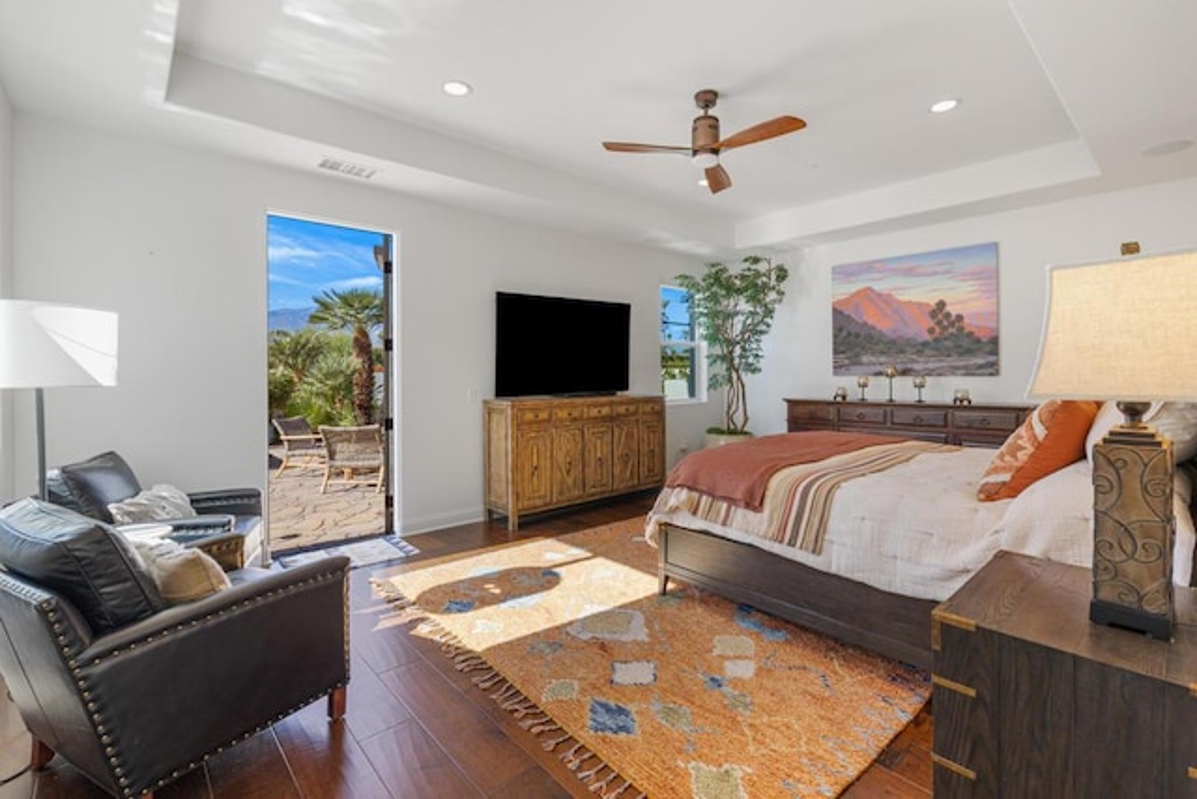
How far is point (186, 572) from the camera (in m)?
1.716
